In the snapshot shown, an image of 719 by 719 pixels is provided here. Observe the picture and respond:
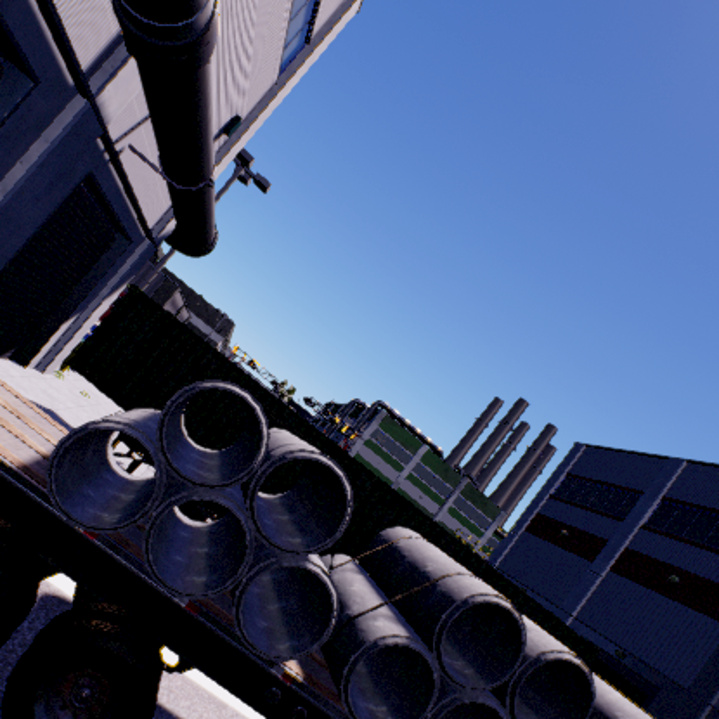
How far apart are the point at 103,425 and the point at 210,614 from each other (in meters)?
1.74

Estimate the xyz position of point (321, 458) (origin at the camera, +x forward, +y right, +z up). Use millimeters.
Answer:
(4376, -324, -813)

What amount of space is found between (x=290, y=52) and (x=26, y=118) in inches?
435

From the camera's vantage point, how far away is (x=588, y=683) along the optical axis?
4.90 metres

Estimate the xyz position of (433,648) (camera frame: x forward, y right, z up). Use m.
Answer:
(4.56, 0.62, -2.48)

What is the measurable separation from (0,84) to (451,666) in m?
8.58

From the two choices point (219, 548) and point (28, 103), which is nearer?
point (219, 548)

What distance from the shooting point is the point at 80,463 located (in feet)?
15.2

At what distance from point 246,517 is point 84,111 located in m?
7.14

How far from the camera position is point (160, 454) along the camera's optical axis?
409 cm

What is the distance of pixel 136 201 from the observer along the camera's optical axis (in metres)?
12.5

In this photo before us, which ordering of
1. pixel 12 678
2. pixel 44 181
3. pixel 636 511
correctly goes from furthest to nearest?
pixel 636 511, pixel 44 181, pixel 12 678

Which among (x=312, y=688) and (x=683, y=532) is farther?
(x=683, y=532)

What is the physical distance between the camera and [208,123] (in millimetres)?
9177

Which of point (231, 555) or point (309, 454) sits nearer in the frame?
point (309, 454)

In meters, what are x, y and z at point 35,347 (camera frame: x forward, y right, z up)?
(14.08, -8.63, 0.27)

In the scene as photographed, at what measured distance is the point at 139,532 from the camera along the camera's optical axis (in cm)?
468

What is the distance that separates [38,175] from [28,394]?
5.73m

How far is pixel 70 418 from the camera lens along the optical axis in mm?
12659

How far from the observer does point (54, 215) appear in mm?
10754

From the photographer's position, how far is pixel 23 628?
493cm

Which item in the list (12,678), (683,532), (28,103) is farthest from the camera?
(683,532)

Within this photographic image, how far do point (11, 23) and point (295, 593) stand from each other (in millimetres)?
6938
